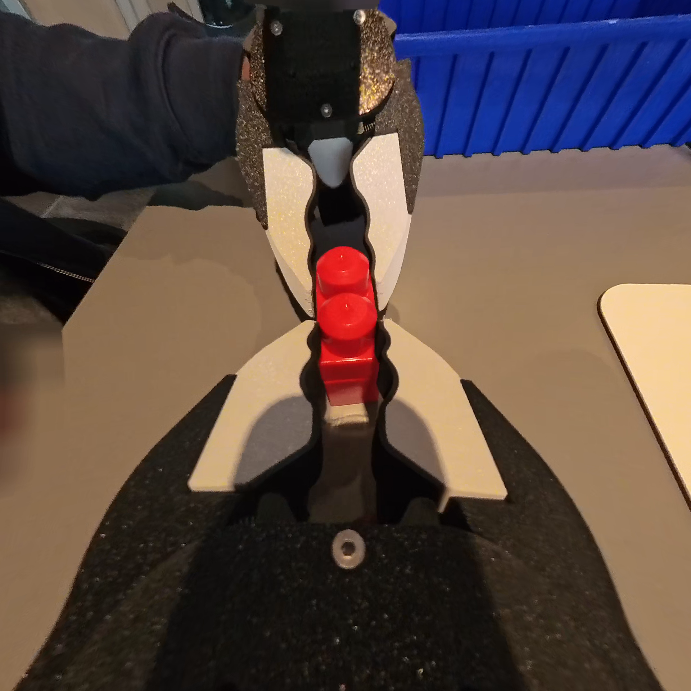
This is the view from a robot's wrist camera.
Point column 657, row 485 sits 15.4 cm from the camera.
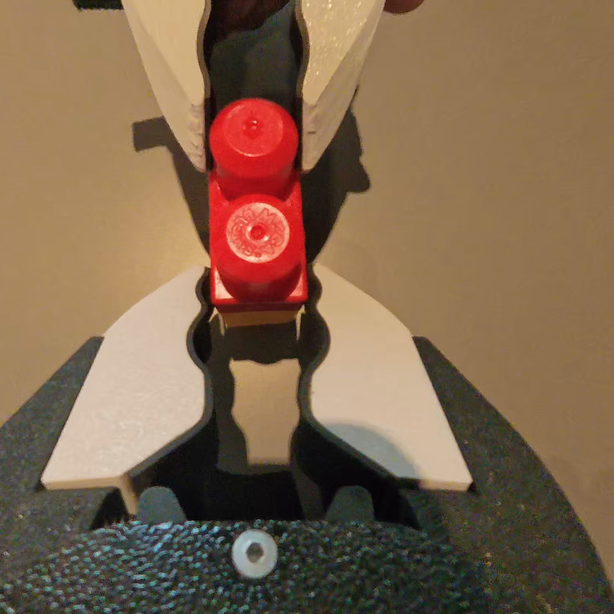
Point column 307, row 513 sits 16.6 cm from the camera.
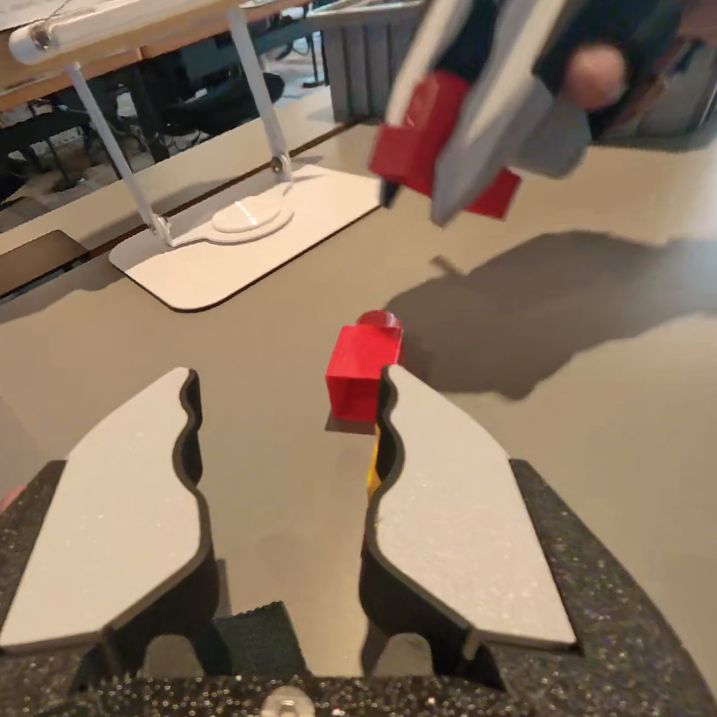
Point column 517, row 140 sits 19.0 cm from the camera.
